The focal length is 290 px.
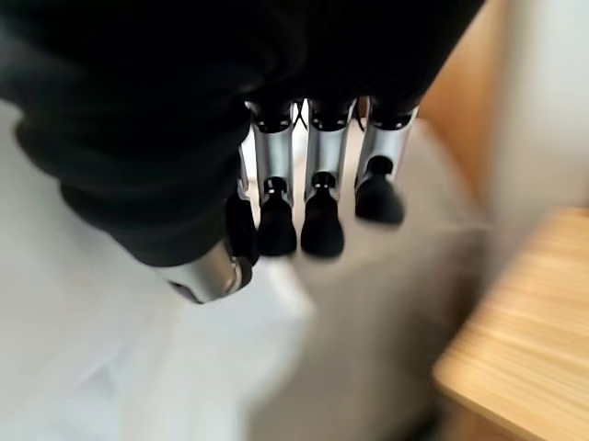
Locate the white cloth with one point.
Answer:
[230, 357]

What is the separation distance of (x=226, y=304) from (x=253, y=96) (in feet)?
0.59

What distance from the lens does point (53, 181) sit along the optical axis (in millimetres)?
191

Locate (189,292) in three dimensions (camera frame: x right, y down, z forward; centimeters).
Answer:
(-2.9, 1.8, 9.1)

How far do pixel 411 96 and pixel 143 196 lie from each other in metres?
0.07

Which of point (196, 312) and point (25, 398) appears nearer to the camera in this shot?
point (25, 398)

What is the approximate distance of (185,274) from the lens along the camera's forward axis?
84 mm

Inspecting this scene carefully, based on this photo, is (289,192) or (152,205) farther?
(289,192)

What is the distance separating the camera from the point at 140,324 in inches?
7.65

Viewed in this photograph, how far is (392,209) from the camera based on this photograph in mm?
121

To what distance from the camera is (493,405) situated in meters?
0.21

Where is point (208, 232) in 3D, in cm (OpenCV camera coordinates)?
(-1.9, 0.0, 7.7)

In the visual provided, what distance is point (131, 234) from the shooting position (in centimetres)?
6.7

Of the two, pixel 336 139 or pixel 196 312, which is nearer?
pixel 336 139

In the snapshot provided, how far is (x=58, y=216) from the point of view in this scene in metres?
0.19

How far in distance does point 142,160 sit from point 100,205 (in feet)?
0.05

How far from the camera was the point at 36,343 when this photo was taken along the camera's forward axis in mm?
164
